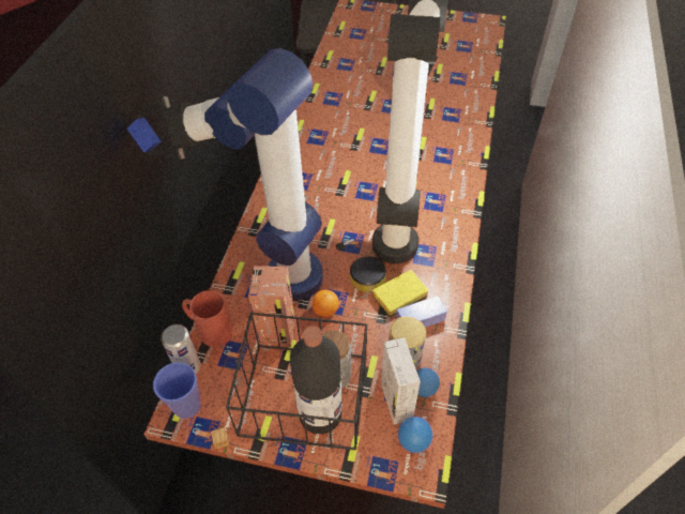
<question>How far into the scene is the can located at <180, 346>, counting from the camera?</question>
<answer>Approximately 3.9 ft.</answer>
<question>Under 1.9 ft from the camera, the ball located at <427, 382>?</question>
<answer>Nope.</answer>
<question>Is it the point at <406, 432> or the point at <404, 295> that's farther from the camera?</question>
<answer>The point at <404, 295>.</answer>
